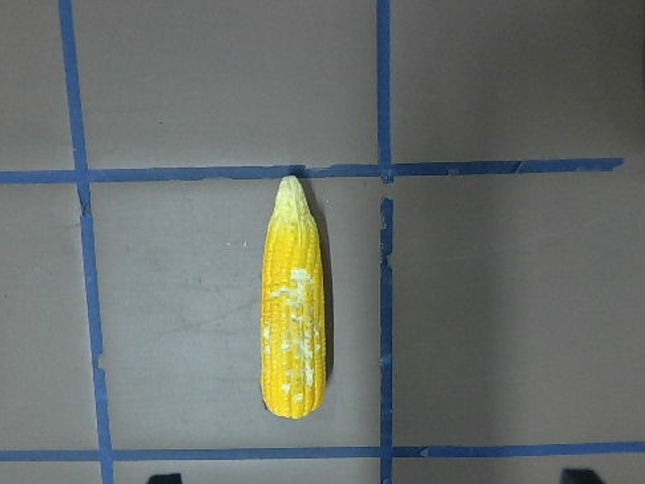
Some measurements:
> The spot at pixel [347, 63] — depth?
47.1 centimetres.
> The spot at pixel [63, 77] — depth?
47.5 centimetres.
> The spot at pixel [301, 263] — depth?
45.6 centimetres.
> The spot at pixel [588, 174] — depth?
48.2 centimetres.
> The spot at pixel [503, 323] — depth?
50.2 centimetres.
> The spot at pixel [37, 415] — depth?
52.0 centimetres.
